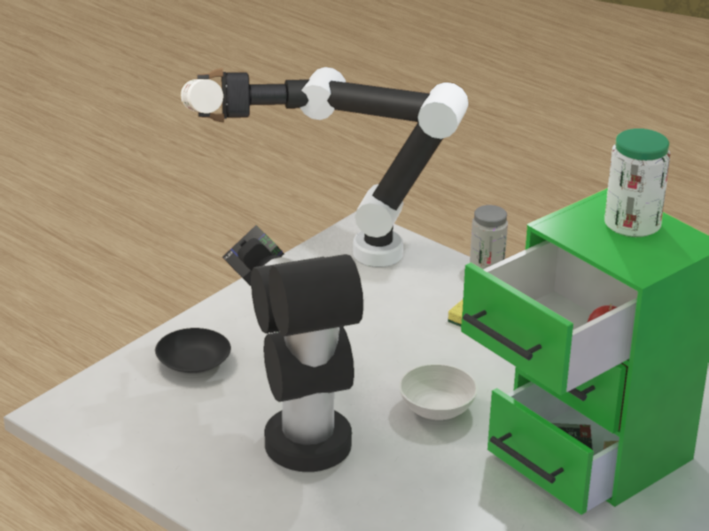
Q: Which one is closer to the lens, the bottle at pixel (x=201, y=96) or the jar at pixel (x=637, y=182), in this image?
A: The jar.
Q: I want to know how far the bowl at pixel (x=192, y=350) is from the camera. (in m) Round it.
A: 3.0 meters.
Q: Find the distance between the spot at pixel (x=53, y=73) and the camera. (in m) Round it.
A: 5.7 meters.
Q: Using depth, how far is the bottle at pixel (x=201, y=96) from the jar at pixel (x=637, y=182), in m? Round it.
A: 0.9 meters.
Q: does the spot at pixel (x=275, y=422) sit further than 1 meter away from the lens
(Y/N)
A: Y.
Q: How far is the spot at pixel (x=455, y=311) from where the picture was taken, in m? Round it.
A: 3.0 meters.
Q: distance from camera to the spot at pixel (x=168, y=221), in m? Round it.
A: 4.9 meters.
